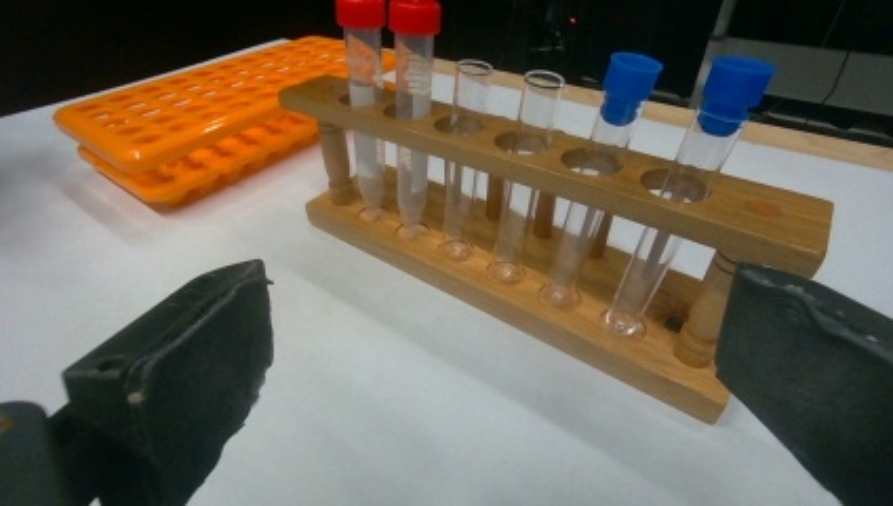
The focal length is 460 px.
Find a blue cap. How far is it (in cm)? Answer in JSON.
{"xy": [634, 70], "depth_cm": 14.5}
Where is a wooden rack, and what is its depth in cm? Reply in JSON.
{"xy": [763, 224], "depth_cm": 13.6}
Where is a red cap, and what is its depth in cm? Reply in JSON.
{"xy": [420, 26], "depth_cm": 18.1}
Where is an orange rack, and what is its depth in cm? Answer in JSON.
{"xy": [182, 131], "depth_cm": 29.3}
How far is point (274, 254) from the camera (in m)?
0.269
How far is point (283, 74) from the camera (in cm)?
37.5
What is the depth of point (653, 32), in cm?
147.9
